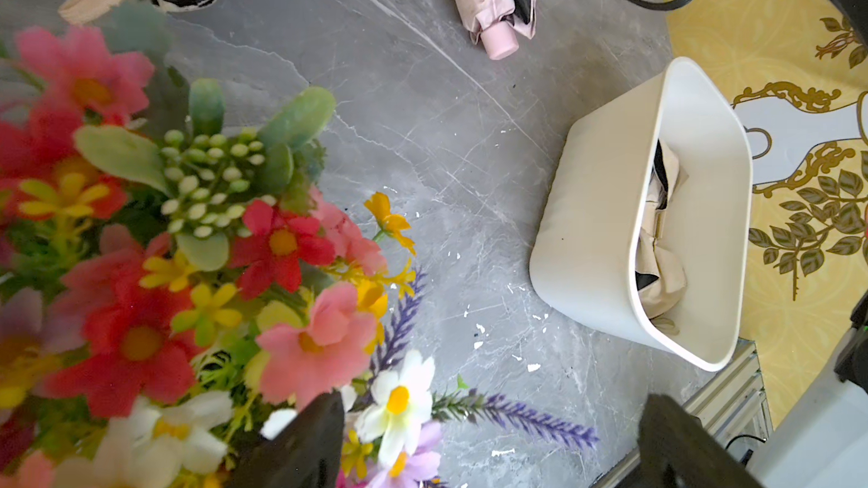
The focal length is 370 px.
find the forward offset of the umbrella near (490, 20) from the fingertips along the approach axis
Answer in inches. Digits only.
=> 12.7
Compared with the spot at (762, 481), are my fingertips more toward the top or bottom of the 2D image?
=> top
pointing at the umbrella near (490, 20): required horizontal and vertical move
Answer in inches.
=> right 0.1, up 2.9
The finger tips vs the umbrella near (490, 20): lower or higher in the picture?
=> lower
